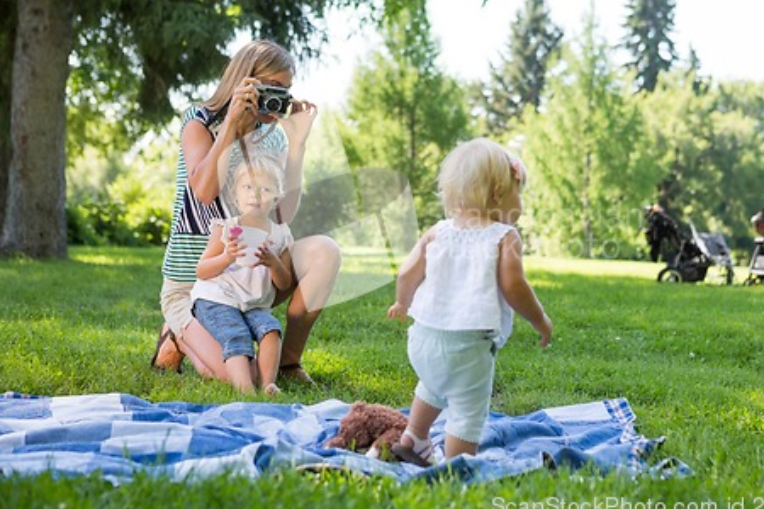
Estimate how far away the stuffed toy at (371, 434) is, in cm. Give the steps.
Opposite edges: (324, 445), (407, 418)
Real size ~ 28.7 cm
Size in the image = sqrt((407 - 324)**2 + (445 - 418)**2) = 87 px
Focal length ~ 1000 px
Depth = focal length * real size / size in the image = 1000 * 28.7 / 87 = 329.9 cm
